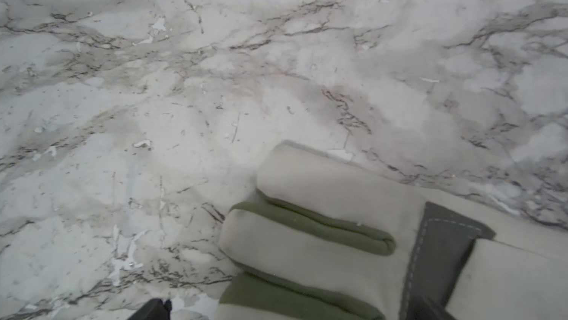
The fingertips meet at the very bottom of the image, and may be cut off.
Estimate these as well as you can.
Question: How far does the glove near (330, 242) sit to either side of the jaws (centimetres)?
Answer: 2.4 cm right

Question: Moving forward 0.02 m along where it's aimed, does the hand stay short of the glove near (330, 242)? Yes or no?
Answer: yes

